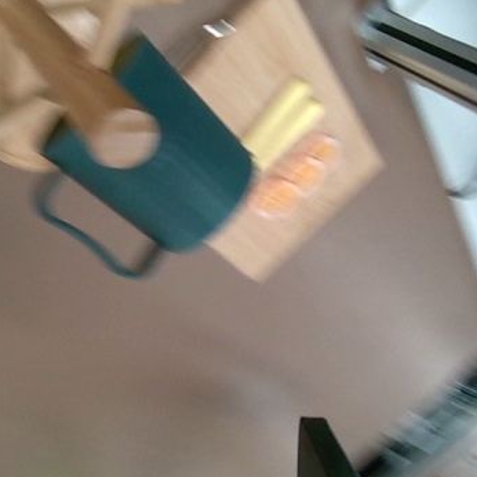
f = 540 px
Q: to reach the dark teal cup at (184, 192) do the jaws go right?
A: yes
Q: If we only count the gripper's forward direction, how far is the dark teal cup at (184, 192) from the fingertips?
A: roughly 11.4 centimetres
